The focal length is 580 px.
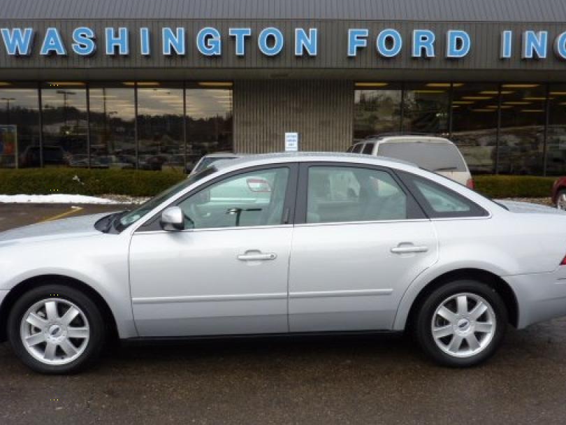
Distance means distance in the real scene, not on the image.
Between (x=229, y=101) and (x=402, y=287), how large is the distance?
45.5 ft

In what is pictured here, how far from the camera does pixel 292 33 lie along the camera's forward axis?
13.8 metres

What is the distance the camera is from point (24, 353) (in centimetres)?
398

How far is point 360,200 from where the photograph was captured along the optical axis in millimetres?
4278

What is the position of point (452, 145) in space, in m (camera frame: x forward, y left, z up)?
(9.09, -2.63, 1.05)

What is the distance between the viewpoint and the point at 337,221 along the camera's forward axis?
4.18 m

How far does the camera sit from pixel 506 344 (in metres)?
4.79

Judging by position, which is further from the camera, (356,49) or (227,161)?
(356,49)

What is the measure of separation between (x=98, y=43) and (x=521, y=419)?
1302 cm

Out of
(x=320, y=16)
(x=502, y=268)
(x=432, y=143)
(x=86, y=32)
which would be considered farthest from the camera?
(x=320, y=16)

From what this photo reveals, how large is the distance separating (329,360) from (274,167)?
1.52 meters

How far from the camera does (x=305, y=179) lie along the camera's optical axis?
4.25 metres

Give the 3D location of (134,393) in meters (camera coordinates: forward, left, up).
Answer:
(3.80, 0.98, -1.20)

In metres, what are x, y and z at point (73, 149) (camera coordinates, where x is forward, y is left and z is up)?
(17.30, 6.30, 1.88)

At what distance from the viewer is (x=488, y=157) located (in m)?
17.7

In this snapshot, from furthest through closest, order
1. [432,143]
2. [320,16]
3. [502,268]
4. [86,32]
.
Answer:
[320,16]
[86,32]
[432,143]
[502,268]

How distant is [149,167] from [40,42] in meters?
4.82

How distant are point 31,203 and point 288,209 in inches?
468

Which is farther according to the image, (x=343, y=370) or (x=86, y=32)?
(x=86, y=32)

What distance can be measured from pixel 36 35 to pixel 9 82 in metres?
3.91

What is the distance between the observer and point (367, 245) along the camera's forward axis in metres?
4.06

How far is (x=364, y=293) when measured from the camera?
4.06 metres

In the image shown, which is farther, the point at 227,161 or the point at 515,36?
the point at 515,36
